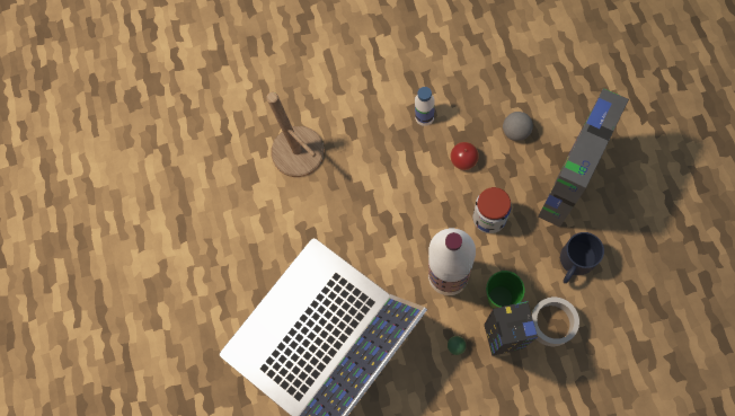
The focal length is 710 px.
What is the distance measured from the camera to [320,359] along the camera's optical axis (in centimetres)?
151.2

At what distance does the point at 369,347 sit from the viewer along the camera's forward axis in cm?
142.7

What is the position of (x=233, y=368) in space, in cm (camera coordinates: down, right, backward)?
(34.2, -28.5, -152.3)

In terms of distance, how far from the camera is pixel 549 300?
1.47 m

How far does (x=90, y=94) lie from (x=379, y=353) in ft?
3.21

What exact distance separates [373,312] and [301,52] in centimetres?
66.6

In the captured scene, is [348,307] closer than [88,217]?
Yes

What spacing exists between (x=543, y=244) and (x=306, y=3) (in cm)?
83.1

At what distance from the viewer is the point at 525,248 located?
155.9 centimetres

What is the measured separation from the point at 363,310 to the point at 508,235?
1.186ft

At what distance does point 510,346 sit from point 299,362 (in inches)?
17.70

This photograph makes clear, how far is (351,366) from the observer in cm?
143.3

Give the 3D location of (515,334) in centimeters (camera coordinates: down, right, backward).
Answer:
(23.0, 27.0, -129.4)

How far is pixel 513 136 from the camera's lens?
1592mm

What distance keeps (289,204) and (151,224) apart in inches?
12.65

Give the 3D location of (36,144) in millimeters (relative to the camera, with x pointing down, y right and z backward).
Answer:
(-152, -799, -1728)

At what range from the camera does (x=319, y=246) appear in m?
1.58

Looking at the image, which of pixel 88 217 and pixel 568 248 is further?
pixel 88 217

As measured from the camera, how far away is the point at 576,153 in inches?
52.20

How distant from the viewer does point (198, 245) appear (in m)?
1.62
